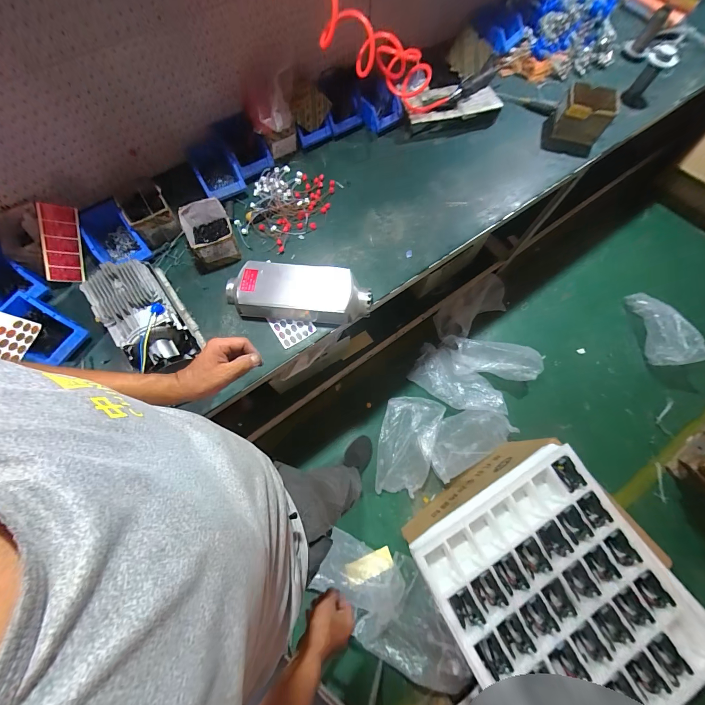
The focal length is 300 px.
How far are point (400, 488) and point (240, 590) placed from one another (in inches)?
46.17

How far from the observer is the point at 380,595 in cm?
113.0

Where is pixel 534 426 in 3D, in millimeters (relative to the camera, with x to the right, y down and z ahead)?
(907, 368, 1520)

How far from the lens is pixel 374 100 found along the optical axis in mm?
966

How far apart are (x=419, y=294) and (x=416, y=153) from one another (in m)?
0.630

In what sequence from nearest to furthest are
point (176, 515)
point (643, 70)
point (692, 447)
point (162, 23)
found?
point (176, 515) → point (162, 23) → point (643, 70) → point (692, 447)

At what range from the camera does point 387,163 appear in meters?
0.996

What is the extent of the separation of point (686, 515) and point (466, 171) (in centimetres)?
178.9

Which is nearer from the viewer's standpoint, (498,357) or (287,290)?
(287,290)

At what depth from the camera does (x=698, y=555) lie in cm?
134.7

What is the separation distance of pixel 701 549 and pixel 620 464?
483 mm

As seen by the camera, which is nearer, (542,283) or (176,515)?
(176,515)

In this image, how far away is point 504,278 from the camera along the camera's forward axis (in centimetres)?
168.7

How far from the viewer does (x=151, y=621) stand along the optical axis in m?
0.153

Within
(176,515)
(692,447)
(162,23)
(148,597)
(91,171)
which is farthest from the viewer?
(692,447)

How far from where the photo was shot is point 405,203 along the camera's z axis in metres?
0.946

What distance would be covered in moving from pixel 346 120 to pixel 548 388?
4.877ft

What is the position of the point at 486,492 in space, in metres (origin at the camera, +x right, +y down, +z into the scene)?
(0.348, 0.365, 0.793)

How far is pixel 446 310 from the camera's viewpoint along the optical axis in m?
1.488

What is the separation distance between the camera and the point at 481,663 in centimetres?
69.6

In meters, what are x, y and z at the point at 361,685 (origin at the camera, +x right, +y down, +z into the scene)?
(0.034, 1.224, 1.118)

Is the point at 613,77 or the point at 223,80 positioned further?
the point at 613,77

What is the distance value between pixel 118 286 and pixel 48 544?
0.655 meters
